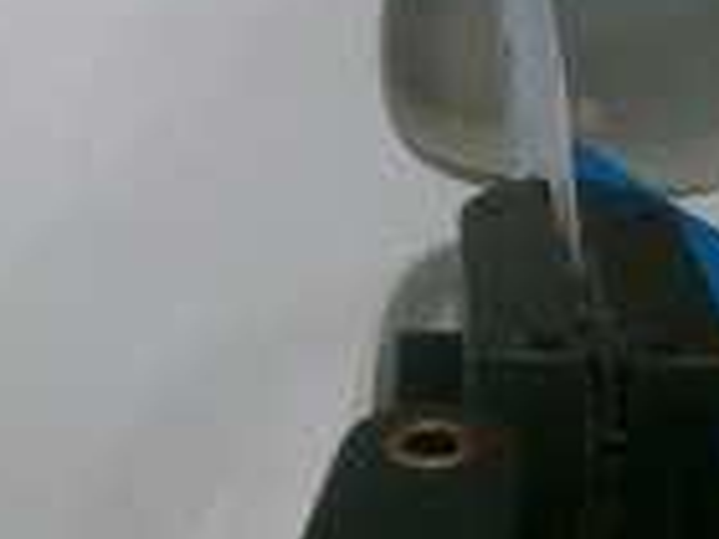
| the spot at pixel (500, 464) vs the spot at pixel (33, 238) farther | The spot at pixel (33, 238) |
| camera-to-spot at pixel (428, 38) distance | 16.4 cm |
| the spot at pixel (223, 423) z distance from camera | 27.4 cm |
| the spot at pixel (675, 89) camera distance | 17.4 cm |
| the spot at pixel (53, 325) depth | 28.5 cm |
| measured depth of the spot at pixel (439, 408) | 8.4 cm |
